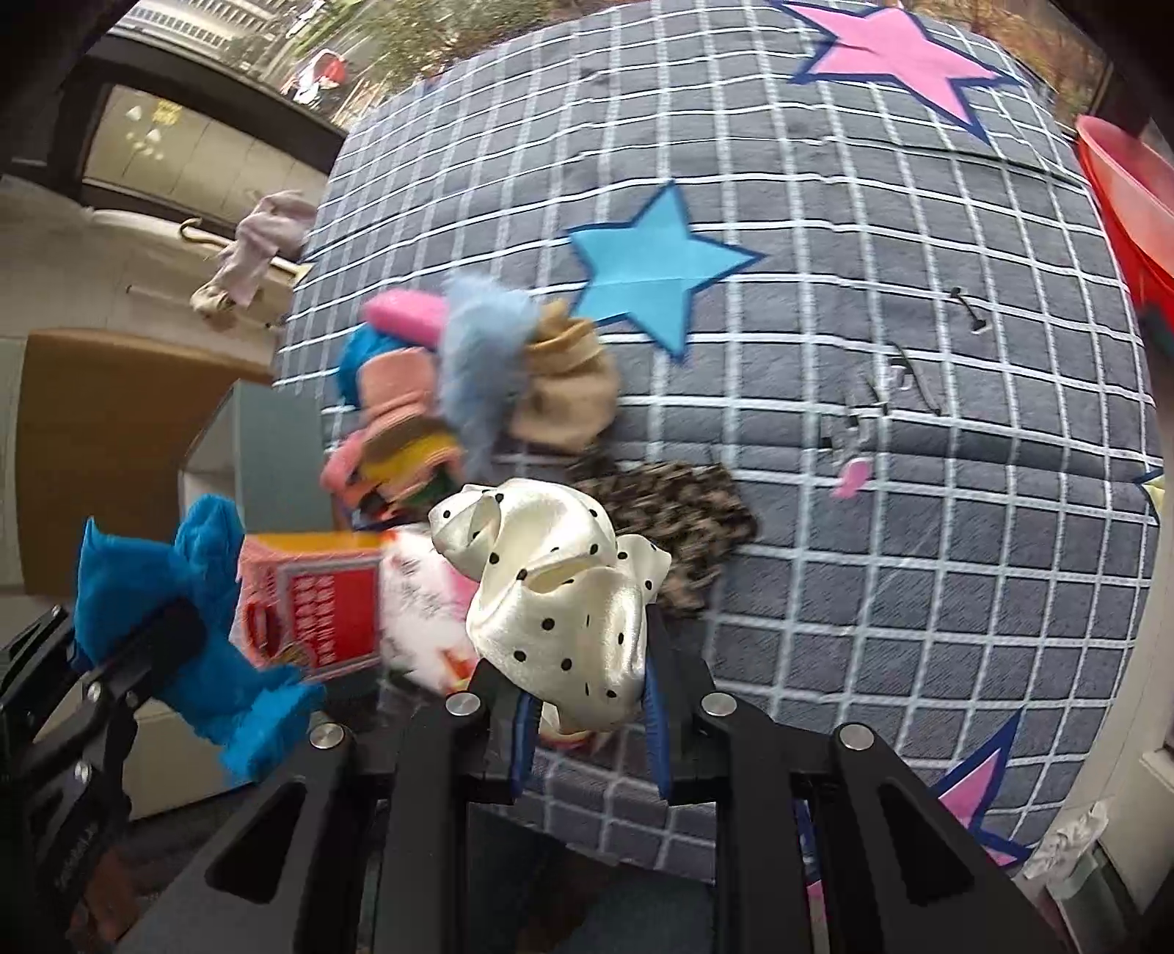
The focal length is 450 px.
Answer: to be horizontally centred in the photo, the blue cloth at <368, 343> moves right.
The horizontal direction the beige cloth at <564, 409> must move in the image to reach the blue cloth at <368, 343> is left.
